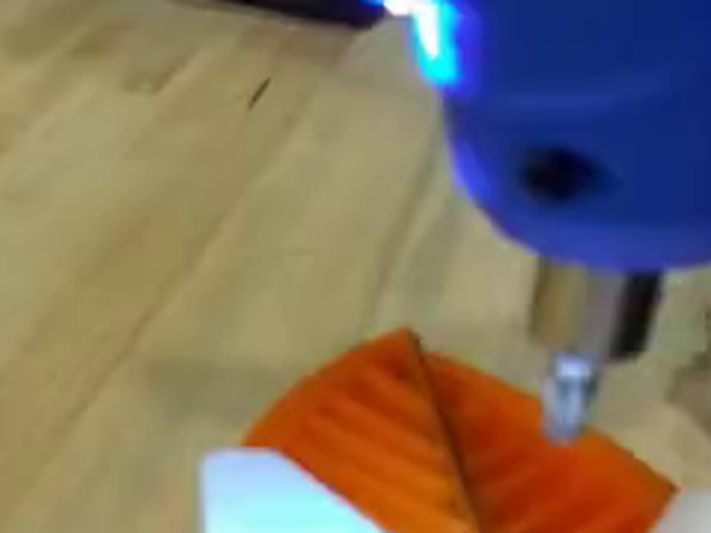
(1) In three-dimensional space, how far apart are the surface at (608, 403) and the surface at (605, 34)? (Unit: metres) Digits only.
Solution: 0.413
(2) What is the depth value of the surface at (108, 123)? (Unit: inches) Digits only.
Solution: 24.9
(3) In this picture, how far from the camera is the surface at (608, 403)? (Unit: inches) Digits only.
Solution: 18.8
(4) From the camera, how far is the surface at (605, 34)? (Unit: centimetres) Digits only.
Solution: 8.2
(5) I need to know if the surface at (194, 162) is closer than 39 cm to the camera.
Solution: no
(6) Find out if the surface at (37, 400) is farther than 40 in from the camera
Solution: no
